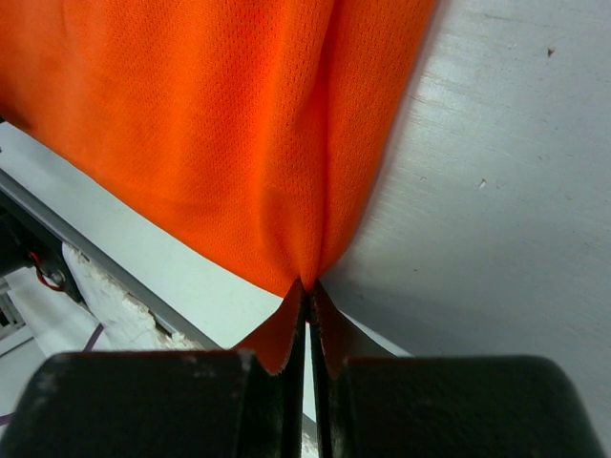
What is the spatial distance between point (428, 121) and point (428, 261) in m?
0.042

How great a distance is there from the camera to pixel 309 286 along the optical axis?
0.135 meters

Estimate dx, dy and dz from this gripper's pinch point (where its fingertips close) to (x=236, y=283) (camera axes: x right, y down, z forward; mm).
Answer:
(-37, 7, 39)

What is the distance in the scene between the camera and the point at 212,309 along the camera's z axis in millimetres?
220

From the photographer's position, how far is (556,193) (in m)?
0.083

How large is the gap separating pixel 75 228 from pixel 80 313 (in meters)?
0.182

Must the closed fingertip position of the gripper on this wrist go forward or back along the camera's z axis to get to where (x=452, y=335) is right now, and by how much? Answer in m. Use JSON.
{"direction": "back", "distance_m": 0.029}

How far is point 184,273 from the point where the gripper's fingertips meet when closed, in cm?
10.1

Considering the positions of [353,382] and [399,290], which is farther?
[399,290]

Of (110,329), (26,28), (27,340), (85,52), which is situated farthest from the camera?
(27,340)

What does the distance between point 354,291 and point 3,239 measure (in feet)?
1.266

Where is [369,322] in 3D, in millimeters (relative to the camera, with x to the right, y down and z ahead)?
(21, 33, 141)

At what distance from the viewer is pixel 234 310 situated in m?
0.202

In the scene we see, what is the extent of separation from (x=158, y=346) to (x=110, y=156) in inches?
6.47

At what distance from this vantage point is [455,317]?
0.380 ft

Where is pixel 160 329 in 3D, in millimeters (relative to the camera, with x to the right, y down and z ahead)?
(-112, 69, 274)

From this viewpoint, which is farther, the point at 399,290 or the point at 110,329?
the point at 110,329

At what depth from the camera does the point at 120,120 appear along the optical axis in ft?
0.512

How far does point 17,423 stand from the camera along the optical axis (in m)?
0.031

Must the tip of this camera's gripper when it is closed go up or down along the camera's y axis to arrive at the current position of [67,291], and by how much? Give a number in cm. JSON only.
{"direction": "down", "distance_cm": 3.9}

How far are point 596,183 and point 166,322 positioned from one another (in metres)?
0.259

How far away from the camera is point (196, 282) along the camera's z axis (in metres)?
0.216

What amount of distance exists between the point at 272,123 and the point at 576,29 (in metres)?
0.072

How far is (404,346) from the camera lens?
136mm

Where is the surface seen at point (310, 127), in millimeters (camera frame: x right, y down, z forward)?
(-1, -30, 105)

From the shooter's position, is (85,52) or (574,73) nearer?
(574,73)

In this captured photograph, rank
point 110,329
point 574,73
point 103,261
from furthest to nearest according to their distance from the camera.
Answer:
point 110,329, point 103,261, point 574,73
